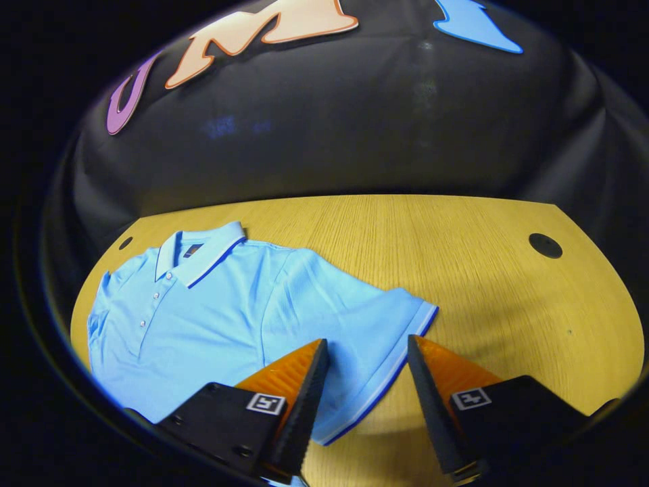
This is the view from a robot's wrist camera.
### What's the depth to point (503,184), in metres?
0.273 m, roughly.

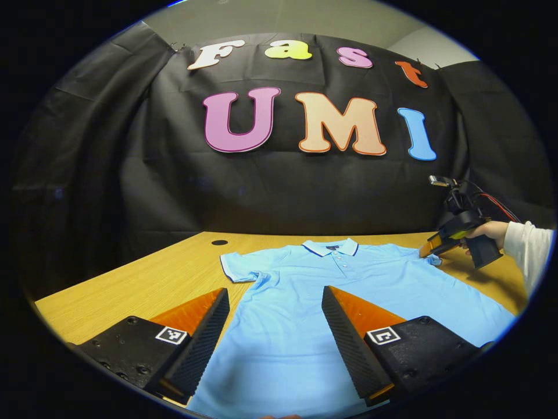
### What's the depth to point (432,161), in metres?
0.582 m, roughly.

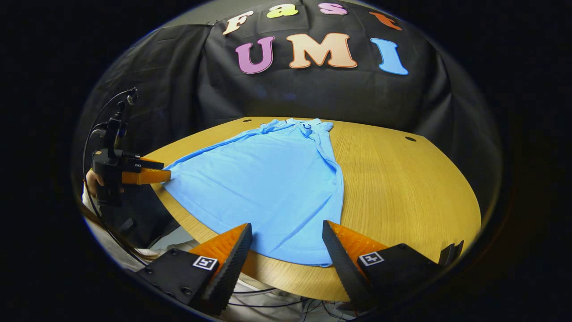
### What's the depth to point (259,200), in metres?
0.208 m, roughly.

